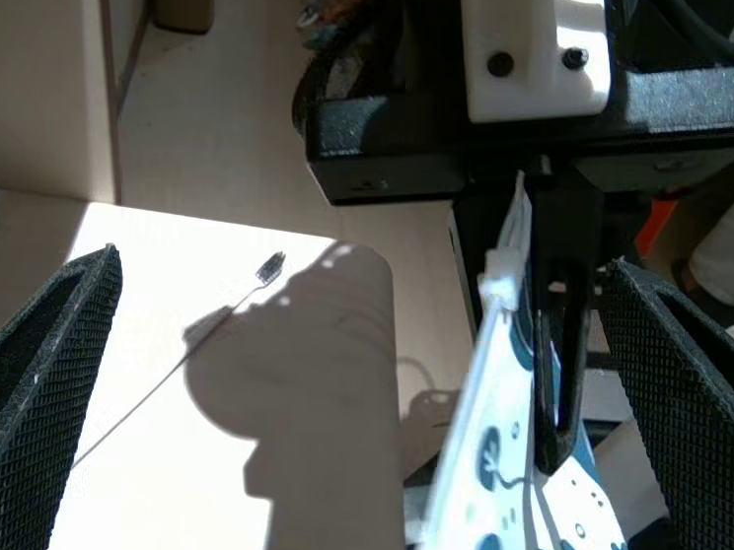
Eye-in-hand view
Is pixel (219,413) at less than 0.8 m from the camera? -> yes
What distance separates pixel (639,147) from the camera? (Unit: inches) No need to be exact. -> It's about 7 in away.
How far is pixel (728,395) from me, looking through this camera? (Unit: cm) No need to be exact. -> Estimated at 9 cm.
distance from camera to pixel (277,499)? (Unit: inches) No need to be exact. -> It's 12 in away.
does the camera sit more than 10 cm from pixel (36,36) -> yes
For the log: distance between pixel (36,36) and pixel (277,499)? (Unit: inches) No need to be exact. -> They're about 10 in apart.
